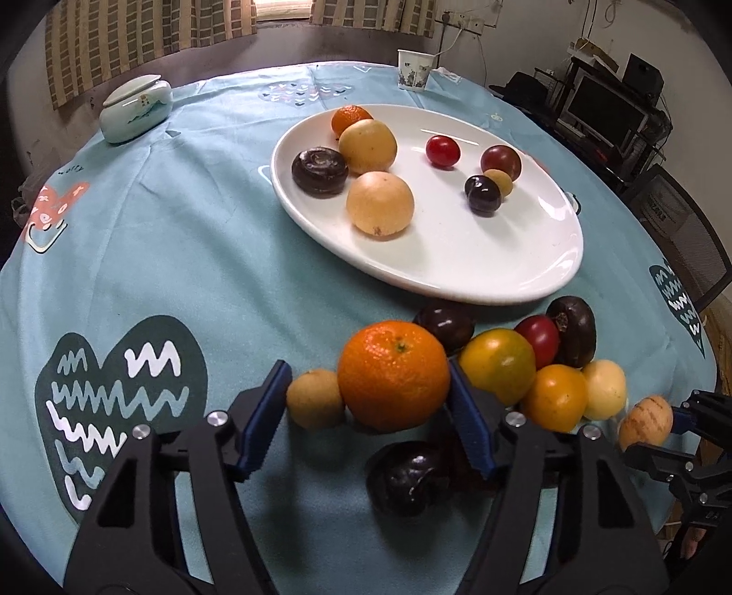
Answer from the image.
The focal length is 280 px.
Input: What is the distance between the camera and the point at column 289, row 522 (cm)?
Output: 8.6 centimetres
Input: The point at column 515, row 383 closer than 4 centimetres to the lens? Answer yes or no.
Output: No
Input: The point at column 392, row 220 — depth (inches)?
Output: 6.4 inches
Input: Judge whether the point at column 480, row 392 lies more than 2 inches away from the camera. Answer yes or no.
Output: Yes
